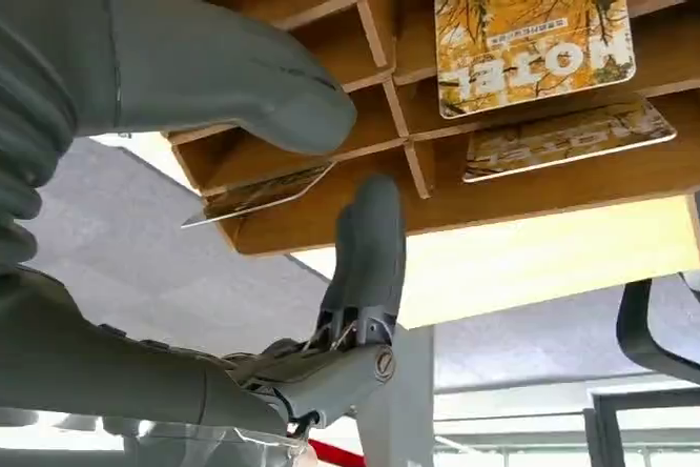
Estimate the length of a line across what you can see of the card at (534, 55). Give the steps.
Physical span ≈ 5.6 cm
Edge pixels: (437, 59), (633, 51)
Span in the image = √((633 − 437)² + (59 − 51)²) = 196 px
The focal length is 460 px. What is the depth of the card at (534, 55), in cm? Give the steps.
Depth = focal length × physical span ÷ span in the image = 460 × 5.6 ÷ 196 = 13.1 cm
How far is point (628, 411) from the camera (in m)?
2.640
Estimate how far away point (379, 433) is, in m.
1.115
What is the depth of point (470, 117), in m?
0.158
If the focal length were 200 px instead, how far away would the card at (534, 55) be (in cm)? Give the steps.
Depth = focal length × physical span ÷ span in the image = 200 × 5.6 ÷ 196 = 5.7 cm
